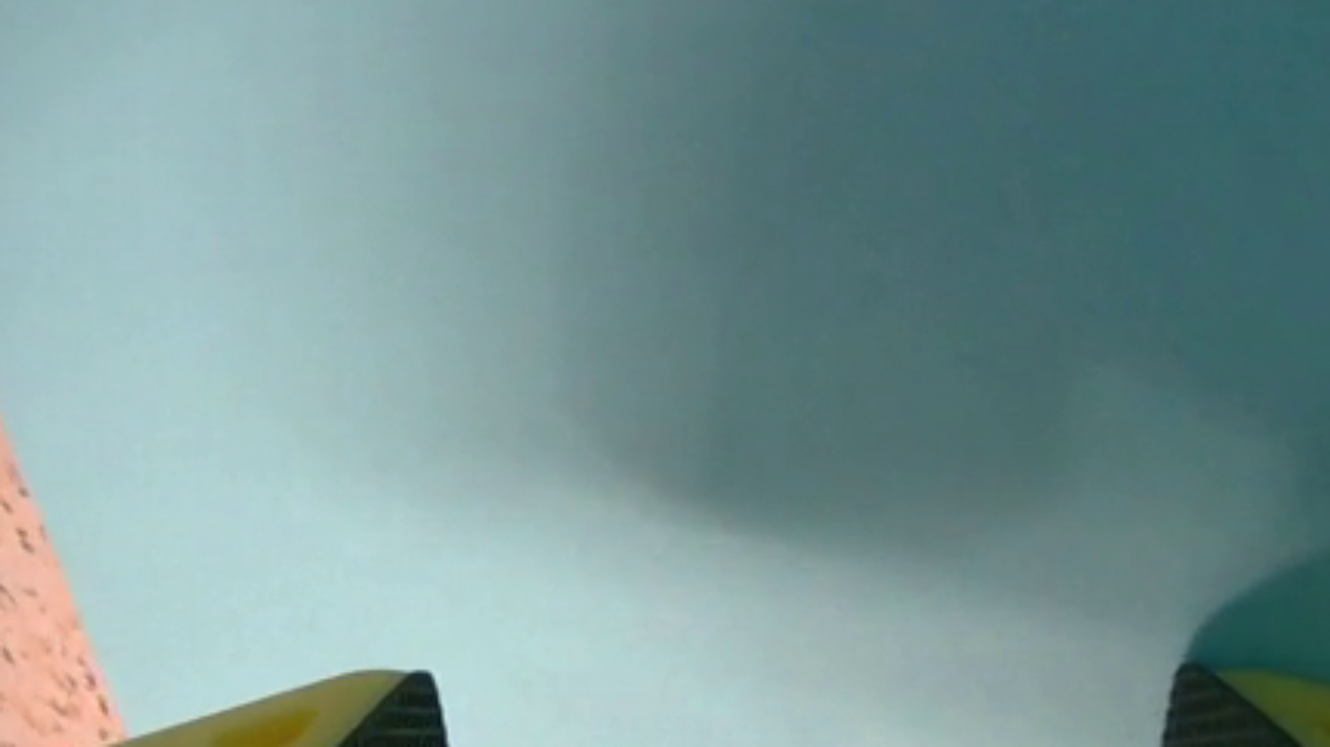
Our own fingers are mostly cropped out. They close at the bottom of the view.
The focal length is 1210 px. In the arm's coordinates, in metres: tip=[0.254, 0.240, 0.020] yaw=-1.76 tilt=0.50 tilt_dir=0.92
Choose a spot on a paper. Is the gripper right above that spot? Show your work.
Paper: at (729, 149)
Spot straight below the gripper: (878, 648)
Gap right in the image ≈ -0.013 m
Gap up in the image ≈ 0.043 m
Image right, in the arm's axes = (cos(yaw), sin(yaw)) = (cos(-1.76), sin(-1.76)) = (-0.188, -0.982)
Image up, in the arm's axes = (-sin(yaw), cos(yaw)) = (0.982, -0.188)
Move = gap right × image right + gap up × image up = -0.013 × (-0.188, -0.982) + 0.043 × (0.982, -0.188) = (0.045, 0.005) m
Goal = tip + move = (0.254, 0.240) + (0.045, 0.005) = (0.299, 0.245) m
Distance to move = √(0.045² + 0.005²) = 0.045 m
Lined up (within 0.02 m)? 0.045 ≥ 0.02, so no
